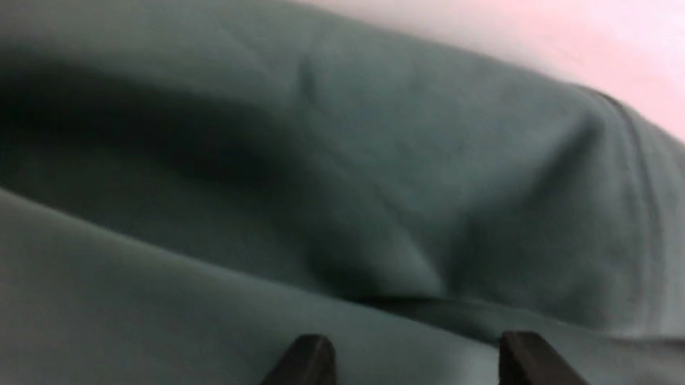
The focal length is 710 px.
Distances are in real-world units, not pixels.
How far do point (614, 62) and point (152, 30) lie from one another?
4.49 inches

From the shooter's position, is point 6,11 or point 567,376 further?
point 6,11

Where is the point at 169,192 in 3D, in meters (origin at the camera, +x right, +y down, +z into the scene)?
(-0.041, 0.000, 0.175)

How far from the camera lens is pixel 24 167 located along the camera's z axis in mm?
175

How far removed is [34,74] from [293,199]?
0.065 m

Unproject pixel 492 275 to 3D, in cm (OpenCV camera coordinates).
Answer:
(3.7, 2.1, 17.5)

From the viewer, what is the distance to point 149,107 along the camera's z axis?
0.170 meters

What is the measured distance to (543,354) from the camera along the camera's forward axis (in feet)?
0.335

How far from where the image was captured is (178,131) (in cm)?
17.1

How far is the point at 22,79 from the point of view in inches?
6.63

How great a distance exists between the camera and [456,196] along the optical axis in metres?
0.175

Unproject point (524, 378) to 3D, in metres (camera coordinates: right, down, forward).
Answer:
(0.026, 0.026, 0.099)

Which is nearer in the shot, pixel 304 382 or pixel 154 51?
pixel 304 382

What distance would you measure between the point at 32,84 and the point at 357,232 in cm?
8.2

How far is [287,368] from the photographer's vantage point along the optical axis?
10.2 centimetres

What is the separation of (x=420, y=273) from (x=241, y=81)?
0.063m

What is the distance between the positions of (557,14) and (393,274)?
0.076 meters

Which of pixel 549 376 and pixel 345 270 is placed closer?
pixel 549 376

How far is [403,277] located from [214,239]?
4.7 cm

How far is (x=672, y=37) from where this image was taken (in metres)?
0.172

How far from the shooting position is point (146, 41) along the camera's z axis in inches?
6.74
